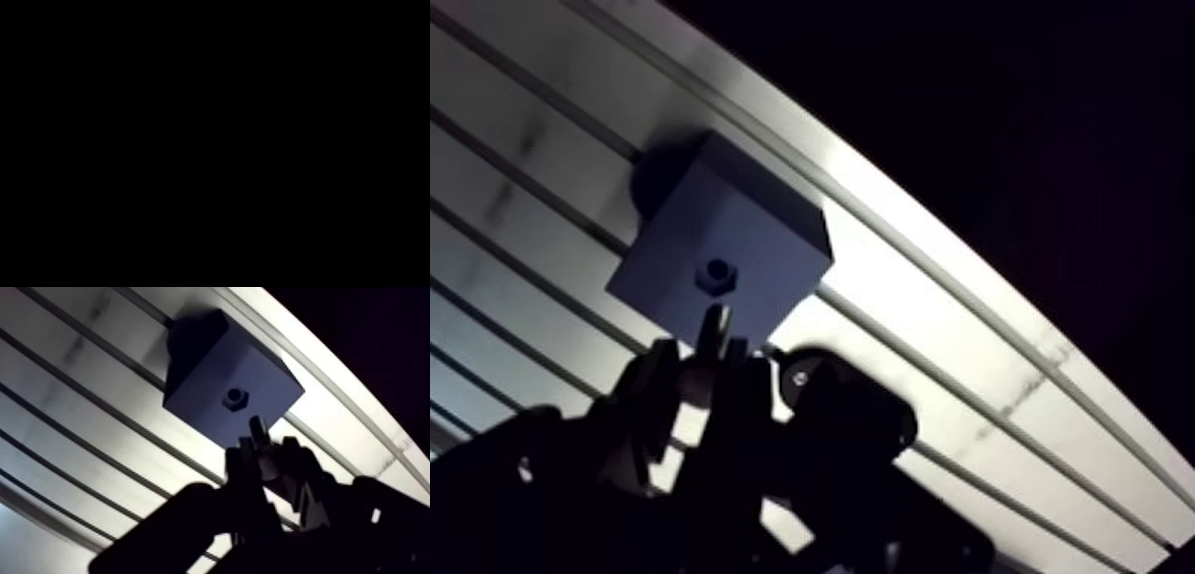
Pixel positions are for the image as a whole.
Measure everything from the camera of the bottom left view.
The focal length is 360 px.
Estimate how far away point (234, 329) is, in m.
0.238
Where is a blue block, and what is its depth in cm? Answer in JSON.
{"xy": [225, 377], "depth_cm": 24.7}
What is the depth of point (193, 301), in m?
0.290
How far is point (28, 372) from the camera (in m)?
0.311
